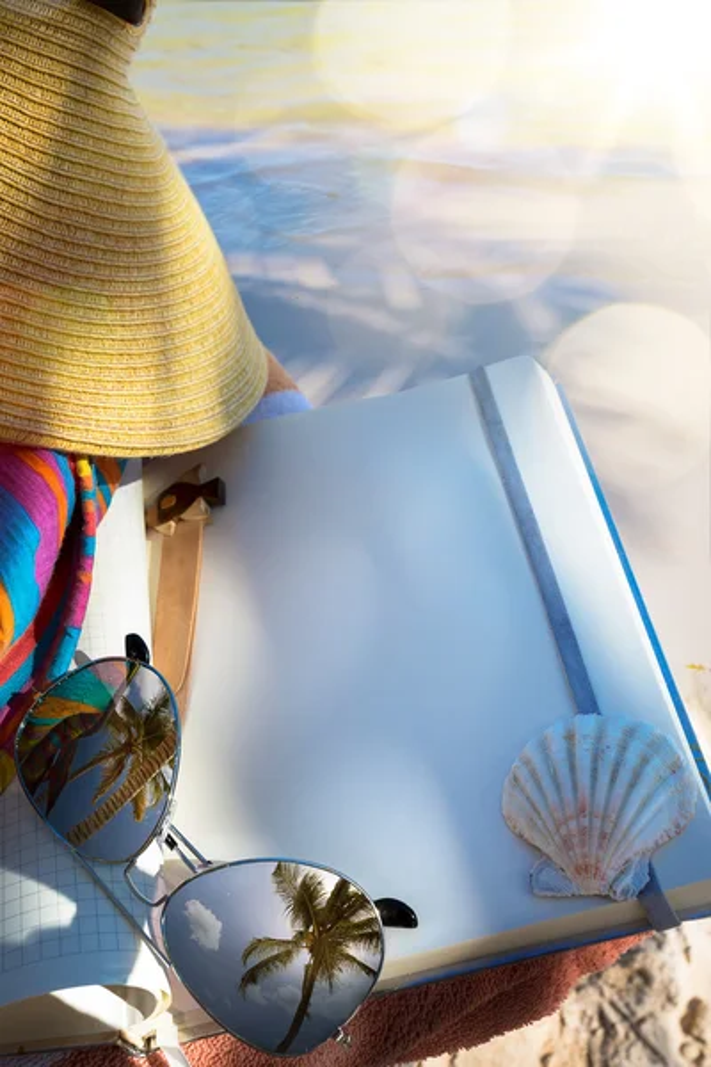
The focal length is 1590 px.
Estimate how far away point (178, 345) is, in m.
0.52
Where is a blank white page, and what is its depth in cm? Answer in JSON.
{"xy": [370, 662], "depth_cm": 51.3}
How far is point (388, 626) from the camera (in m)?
0.52
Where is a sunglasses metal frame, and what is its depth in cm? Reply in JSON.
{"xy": [178, 849], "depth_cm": 47.6}
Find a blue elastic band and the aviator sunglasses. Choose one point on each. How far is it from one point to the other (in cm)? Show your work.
Blue elastic band: pixel (551, 601), depth ~ 51.6 cm
Aviator sunglasses: pixel (221, 909), depth ~ 44.8 cm
Difference in the image plane ~ 13.1 cm
Depth difference = 51.6 - 44.8 = 6.8 cm
Total distance = sqrt(difference in the image plane**2 + depth difference**2) = sqrt(13.1**2 + 6.8**2) = 14.8 cm
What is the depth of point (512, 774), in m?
0.48
